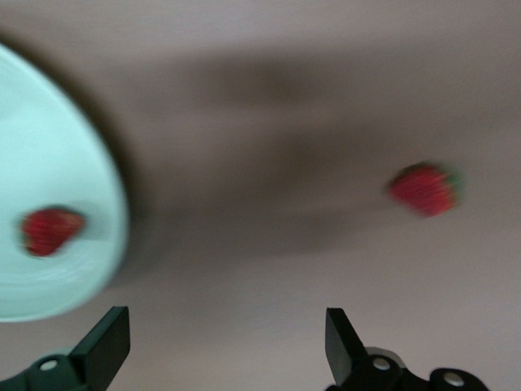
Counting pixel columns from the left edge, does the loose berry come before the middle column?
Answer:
no
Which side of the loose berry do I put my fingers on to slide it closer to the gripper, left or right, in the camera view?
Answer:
right
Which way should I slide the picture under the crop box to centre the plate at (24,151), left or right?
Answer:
right
